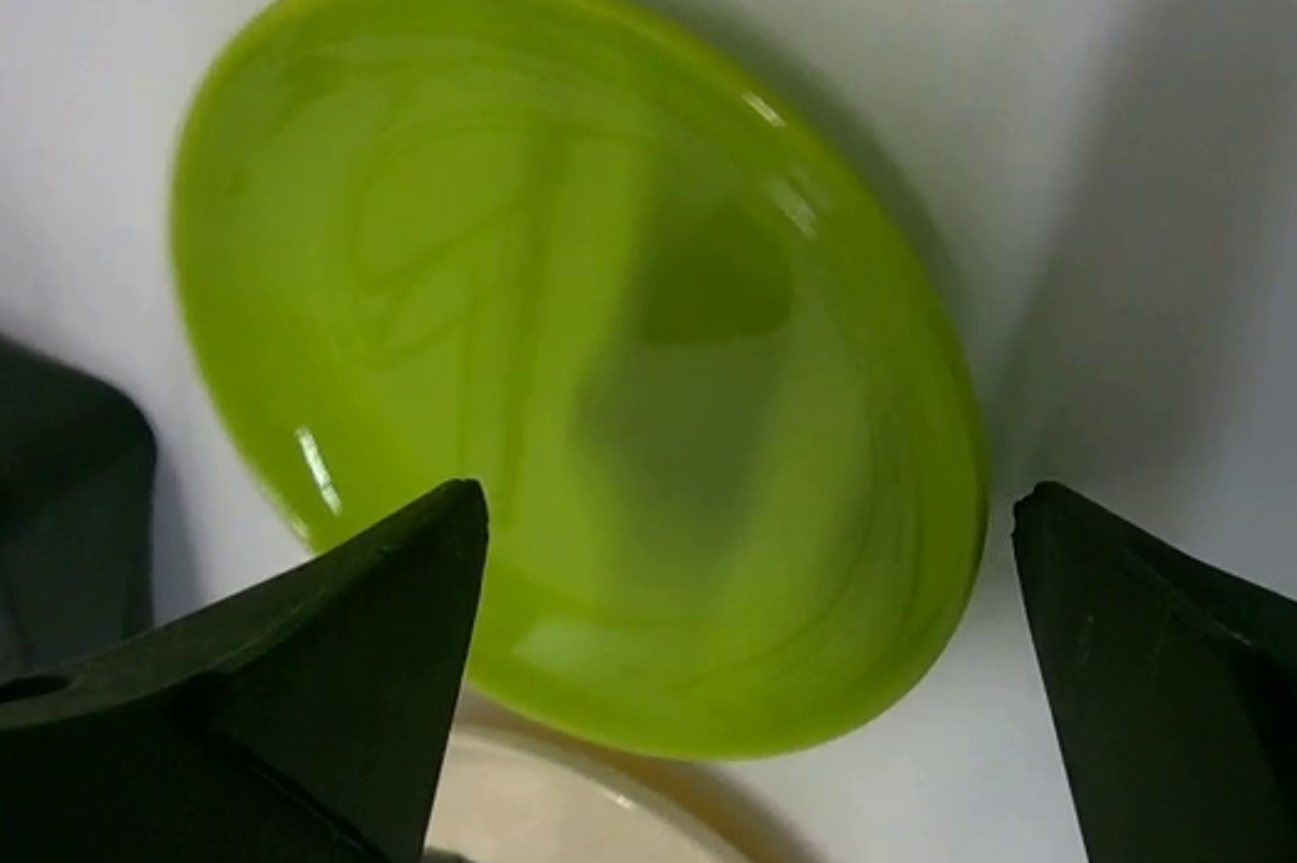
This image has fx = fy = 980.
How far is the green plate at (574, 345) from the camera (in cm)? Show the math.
True size ≈ 14.8 cm
Edges: (224, 52), (938, 655)
Size in the image = √((938 − 224)² + (655 − 52)²) = 935 px
Distance = focal length × true size ÷ size in the image = 980 × 14.8 ÷ 935 = 15.5 cm
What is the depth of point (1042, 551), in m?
0.14
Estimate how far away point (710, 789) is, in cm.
22.3
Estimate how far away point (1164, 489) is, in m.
0.14
